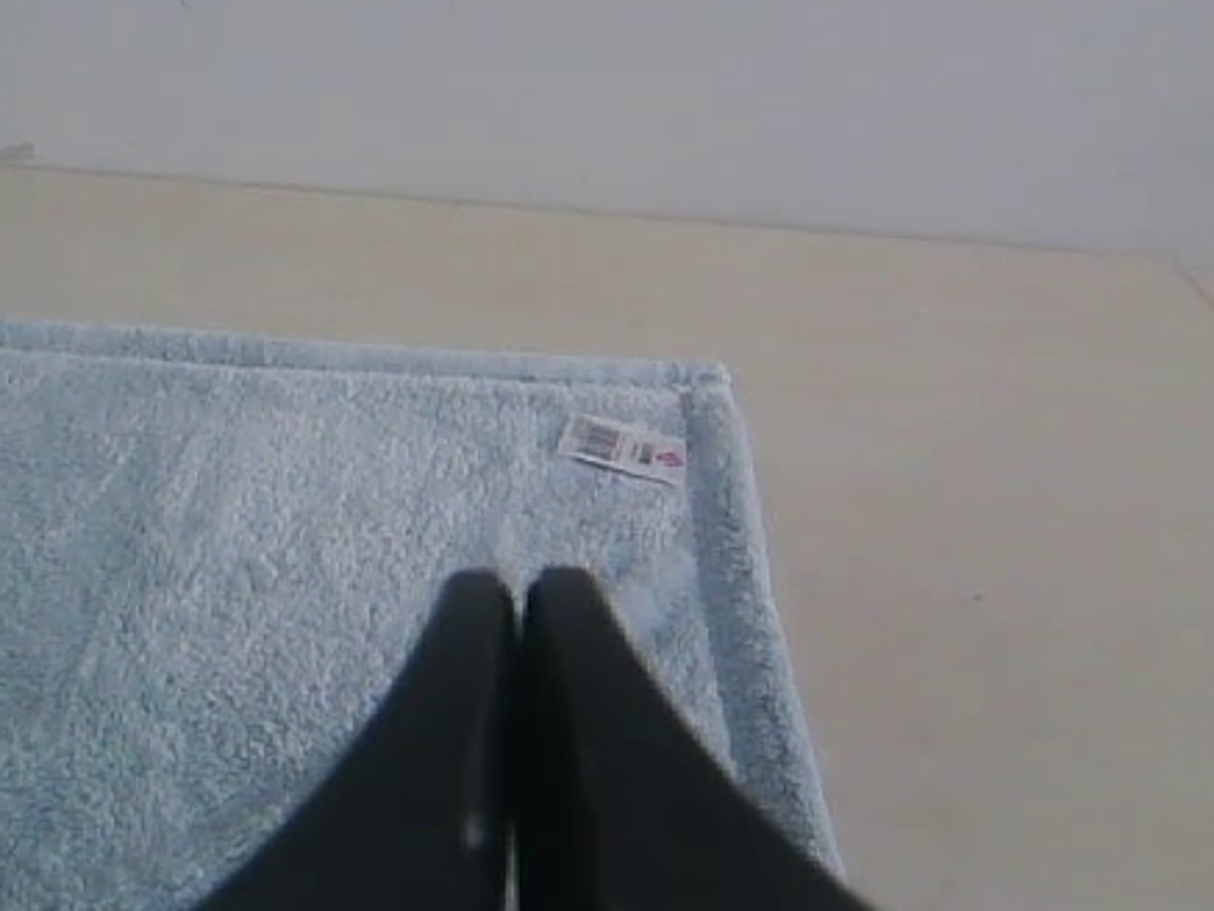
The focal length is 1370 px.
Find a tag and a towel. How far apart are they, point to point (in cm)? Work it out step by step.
Tag: pixel (620, 445), depth ≈ 51.5 cm
Towel: pixel (65, 587), depth ≈ 41.5 cm
Offset across the image ≈ 17.7 cm
Depth offset = 51.5 - 41.5 = 10.0 cm
Distance = √(offset across the image² + depth offset²) = √(17.7² + 10.0²) = 20.3 cm
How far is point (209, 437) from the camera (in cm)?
49.5
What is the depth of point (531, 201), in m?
0.699
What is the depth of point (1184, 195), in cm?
69.4
